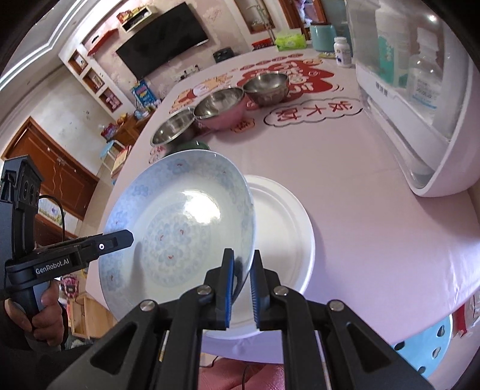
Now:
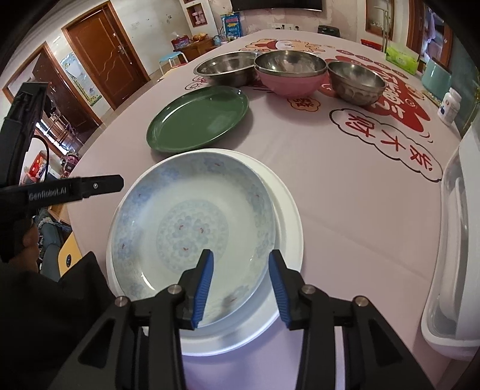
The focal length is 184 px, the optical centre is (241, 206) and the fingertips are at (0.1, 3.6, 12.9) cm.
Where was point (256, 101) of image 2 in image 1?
[212, 143]
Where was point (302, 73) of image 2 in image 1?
[231, 106]
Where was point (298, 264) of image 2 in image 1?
[307, 220]
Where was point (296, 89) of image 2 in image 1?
[233, 118]
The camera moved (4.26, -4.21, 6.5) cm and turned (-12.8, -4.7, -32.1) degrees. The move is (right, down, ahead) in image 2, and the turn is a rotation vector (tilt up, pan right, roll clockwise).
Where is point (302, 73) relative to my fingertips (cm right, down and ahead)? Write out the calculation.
Same point in image 1: (231, 106)
Lens distortion: too large to triangulate
Estimated depth ≈ 19.7 cm
Right of the camera ≈ 8.7 cm
Down from the camera ≈ -18.6 cm
Offset = (right, down, depth) - fingertips = (8.7, -18.6, 19.7) - (0.1, 3.6, 12.9) = (8.6, -22.2, 6.8) cm
Between the fingers? no
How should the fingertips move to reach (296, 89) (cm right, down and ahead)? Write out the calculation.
Same point in image 1: (233, 118)
Lens distortion: too large to triangulate
Estimated depth ≈ 22.6 cm
Right of the camera ≈ 8.3 cm
Down from the camera ≈ -17.7 cm
Offset = (right, down, depth) - fingertips = (8.3, -17.7, 22.6) - (0.1, 3.6, 12.9) = (8.2, -21.3, 9.7) cm
Between the fingers? no
